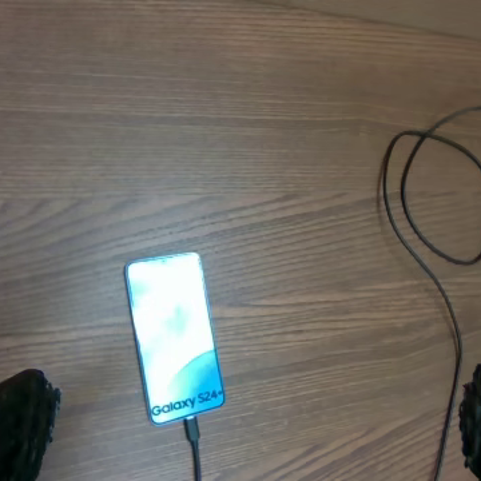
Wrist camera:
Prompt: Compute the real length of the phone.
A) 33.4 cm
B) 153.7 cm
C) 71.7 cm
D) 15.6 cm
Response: D

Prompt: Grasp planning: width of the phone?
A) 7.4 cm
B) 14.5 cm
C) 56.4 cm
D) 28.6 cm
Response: A

